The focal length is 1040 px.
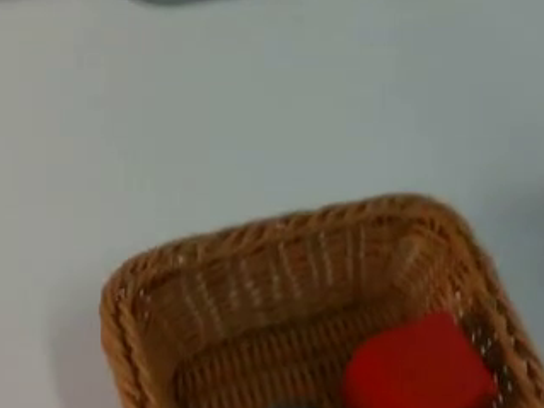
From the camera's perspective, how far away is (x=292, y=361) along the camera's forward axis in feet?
1.757

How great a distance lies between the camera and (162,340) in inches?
20.36

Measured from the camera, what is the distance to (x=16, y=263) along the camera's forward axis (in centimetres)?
57.5

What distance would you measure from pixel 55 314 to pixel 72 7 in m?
0.236

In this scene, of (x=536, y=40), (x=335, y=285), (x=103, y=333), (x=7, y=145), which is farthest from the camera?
(x=536, y=40)

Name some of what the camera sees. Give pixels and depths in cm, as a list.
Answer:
- cube (416, 386): 47.0 cm
- basket (295, 226): 52.2 cm

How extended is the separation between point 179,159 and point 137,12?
130 mm

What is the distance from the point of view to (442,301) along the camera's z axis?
1.764 ft

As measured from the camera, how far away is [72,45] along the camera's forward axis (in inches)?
26.74

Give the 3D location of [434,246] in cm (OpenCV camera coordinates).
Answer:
(8.4, 2.2, 54.1)

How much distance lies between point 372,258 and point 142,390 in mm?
148

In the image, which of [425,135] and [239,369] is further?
[425,135]

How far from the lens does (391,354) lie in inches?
18.83

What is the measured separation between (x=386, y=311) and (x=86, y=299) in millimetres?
159

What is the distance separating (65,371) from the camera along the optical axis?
537 mm

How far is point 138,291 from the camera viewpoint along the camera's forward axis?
0.495 metres

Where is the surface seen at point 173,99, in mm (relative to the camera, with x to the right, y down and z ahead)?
(-61, -65, 657)

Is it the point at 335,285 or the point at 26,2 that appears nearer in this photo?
the point at 335,285
